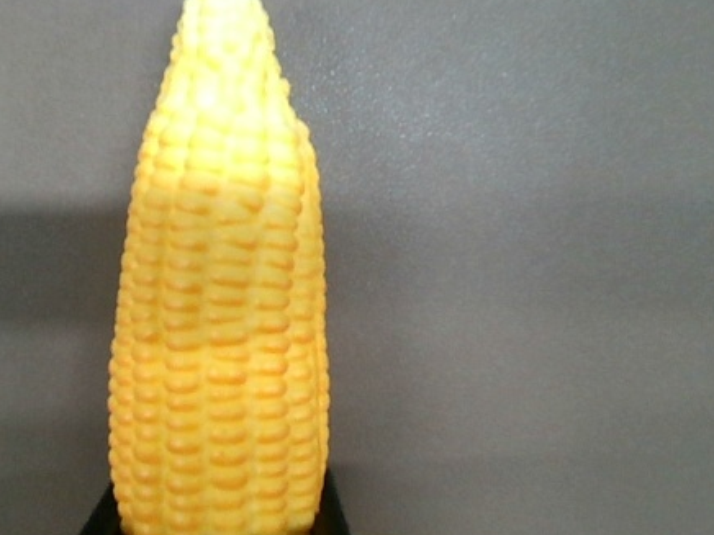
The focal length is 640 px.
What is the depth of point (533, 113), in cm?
15.0
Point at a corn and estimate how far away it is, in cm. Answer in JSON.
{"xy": [220, 350], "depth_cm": 12.2}
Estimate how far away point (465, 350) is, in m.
0.16
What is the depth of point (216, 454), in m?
0.12
